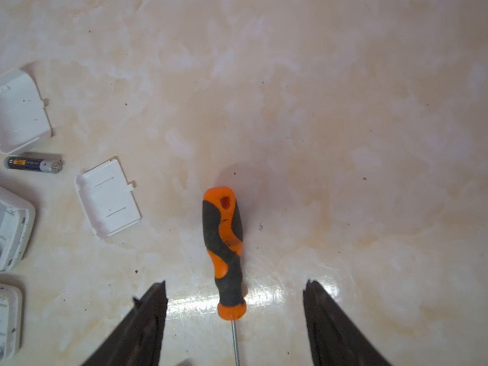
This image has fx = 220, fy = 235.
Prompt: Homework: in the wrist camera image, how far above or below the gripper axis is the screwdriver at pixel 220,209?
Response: Up 0.007 m

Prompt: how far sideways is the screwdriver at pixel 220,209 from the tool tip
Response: Left 0.006 m

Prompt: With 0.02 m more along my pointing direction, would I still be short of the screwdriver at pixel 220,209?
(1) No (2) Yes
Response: 2

